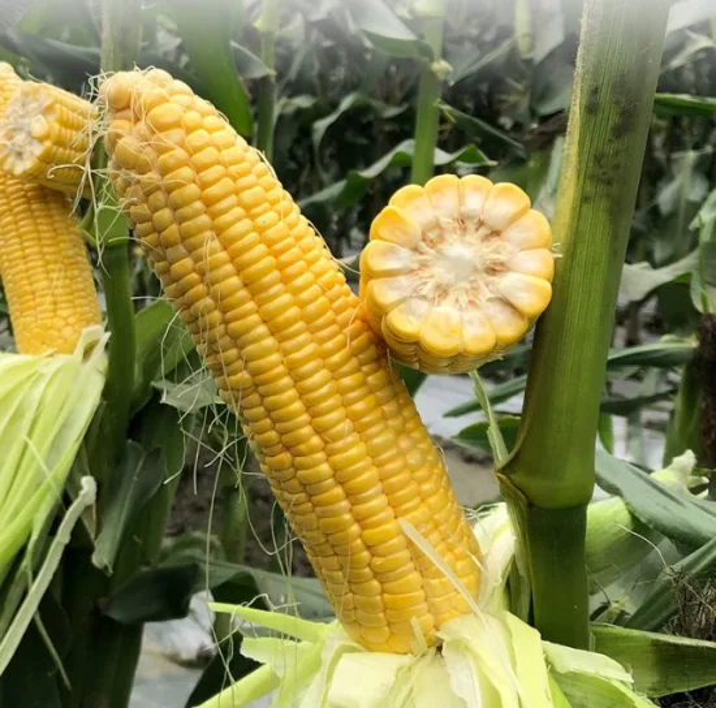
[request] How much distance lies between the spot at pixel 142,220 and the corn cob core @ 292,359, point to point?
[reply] approximately 5.6 cm
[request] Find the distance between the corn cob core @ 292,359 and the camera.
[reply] approximately 33.7 cm
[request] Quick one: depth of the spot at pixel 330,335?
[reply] approximately 34.0 cm
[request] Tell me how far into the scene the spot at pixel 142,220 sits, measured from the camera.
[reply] approximately 33.3 cm
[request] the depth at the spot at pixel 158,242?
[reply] approximately 33.4 cm
